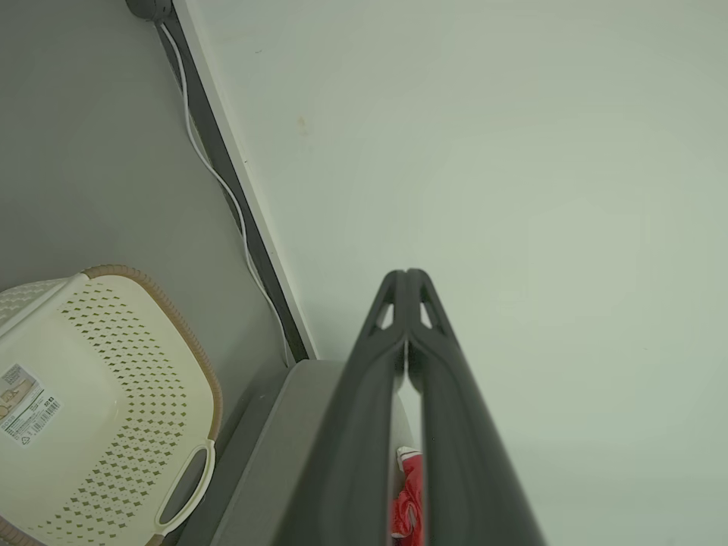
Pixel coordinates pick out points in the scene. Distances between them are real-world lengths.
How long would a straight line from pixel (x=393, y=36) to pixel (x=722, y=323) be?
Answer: about 67.6 centimeters
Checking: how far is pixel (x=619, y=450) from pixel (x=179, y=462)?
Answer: about 80.9 centimeters
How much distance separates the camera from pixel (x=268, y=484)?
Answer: about 53.9 centimeters
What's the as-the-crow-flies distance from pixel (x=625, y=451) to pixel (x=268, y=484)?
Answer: about 70.5 centimeters
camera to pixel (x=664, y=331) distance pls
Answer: about 57.5 centimeters
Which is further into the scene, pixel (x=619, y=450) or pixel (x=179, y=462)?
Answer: pixel (x=619, y=450)
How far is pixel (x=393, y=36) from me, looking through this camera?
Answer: about 47.4 centimeters
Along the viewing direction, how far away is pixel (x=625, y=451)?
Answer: about 72.2 centimeters
